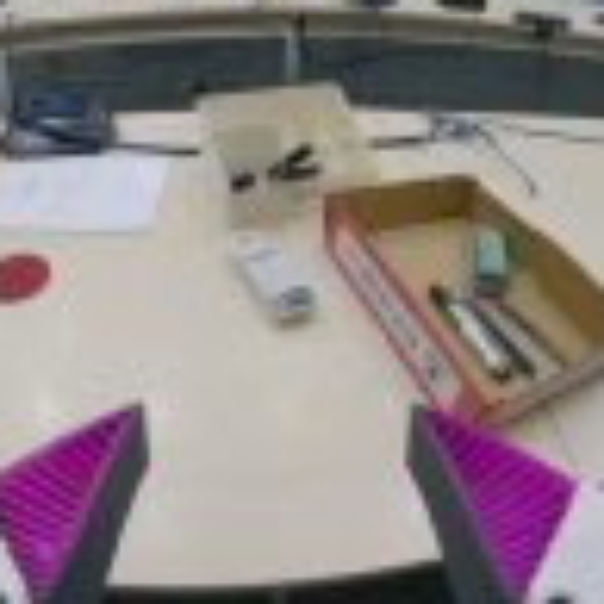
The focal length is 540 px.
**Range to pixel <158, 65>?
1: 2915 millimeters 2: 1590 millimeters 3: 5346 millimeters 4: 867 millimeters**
1

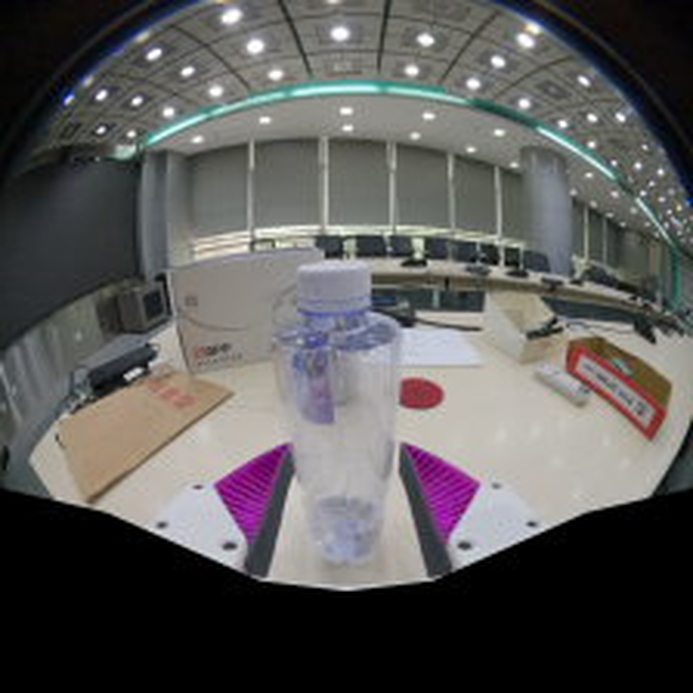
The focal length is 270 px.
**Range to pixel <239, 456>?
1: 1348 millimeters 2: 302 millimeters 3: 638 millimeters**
2

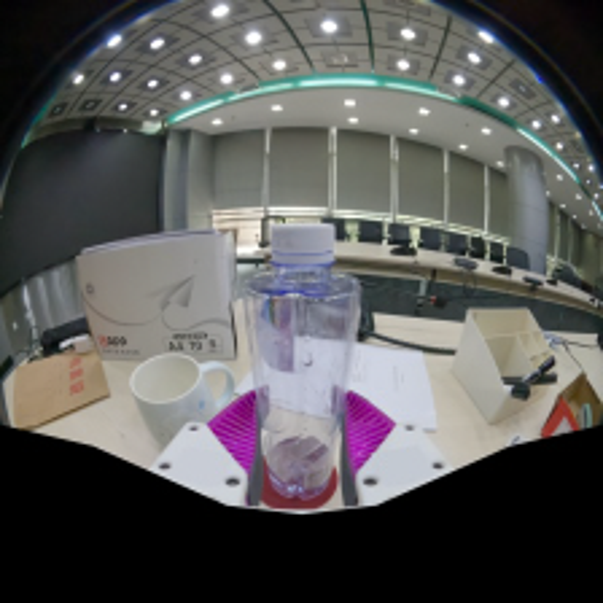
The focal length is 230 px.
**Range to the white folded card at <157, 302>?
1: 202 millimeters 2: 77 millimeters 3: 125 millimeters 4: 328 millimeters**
4

